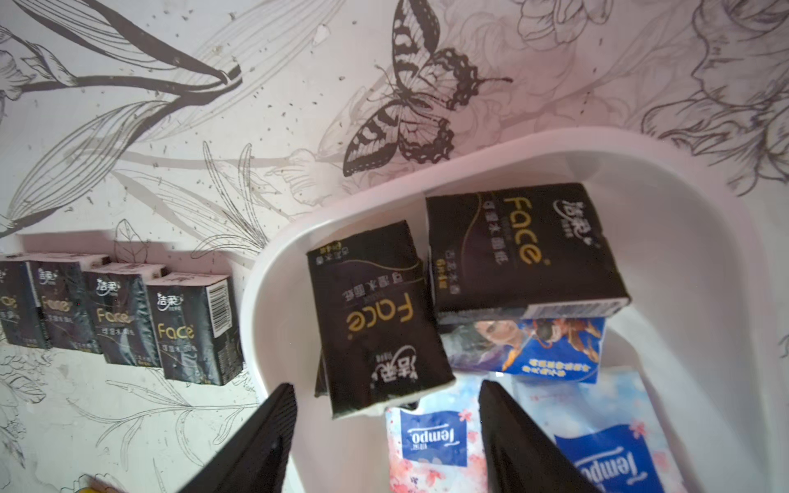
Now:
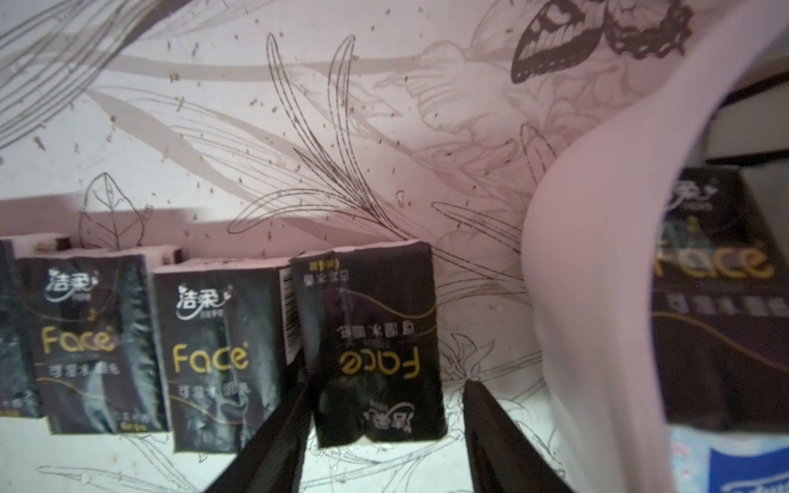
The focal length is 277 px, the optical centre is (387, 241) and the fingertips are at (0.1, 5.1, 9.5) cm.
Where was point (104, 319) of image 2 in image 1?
[124, 306]
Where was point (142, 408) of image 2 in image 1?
[147, 354]
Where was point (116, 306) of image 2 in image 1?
[129, 300]
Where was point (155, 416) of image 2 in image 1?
[153, 359]
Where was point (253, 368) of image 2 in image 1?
[197, 338]
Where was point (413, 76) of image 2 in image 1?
[286, 170]
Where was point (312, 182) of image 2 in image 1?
[234, 231]
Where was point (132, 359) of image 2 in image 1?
[139, 328]
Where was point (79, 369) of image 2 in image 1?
[115, 331]
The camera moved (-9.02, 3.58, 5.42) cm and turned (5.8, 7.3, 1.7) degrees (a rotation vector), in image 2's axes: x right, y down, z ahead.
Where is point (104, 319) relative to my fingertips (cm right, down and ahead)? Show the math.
In image 1: (124, 306)
Lens distortion: small
Corrected for the turn = (124, 306) rotated by (-5.8, -7.3, -1.7) degrees = (39, 359)
Shift in x = 39 - 104 = -65 px
Pixels from centre = 39 - 387 = -348 px
Depth = (focal length * move right - pixels from centre * move ahead) / shift = (277 * (-9.02) - (-348) * 5.42) / (-65) = (-2498.54 - (-1886.16)) / (-65) = -612.38 / (-65) = 9.4 cm
Right of the camera = (x - centre x) * depth / focal length = (104 - 387) * 9.4 / 277 = -9.6 cm
Down from the camera = (y - centre y) * depth / focal length = (319 - 241) * 9.4 / 277 = 2.6 cm
From the fingertips = (right, down, depth) - fingertips = (-9.6, 2.6, 9.4) - (0.1, 5.1, 9.5) = (-9.7, -2.5, -0.1) cm
Between the fingers? no
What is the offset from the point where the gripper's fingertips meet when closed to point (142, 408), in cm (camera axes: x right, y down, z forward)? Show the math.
In image 1: (147, 354)
Lens distortion: small
Corrected for the turn = (147, 354) rotated by (-5.8, -7.3, -1.7) degrees = (65, 416)
Shift in x = 65 - 142 = -77 px
Pixels from centre = 65 - 387 = -322 px
Depth = (focal length * move right - pixels from centre * move ahead) / shift = (277 * (-9.02) - (-322) * 5.42) / (-77) = (-2498.54 - (-1745.24)) / (-77) = -753.3 / (-77) = 9.8 cm
Right of the camera ~ -8.7 cm
Down from the camera ~ 5.5 cm
From the fingertips = (right, down, depth) - fingertips = (-8.7, 5.5, 9.8) - (0.1, 5.1, 9.5) = (-8.8, 0.4, 0.3) cm
Between the fingers? no
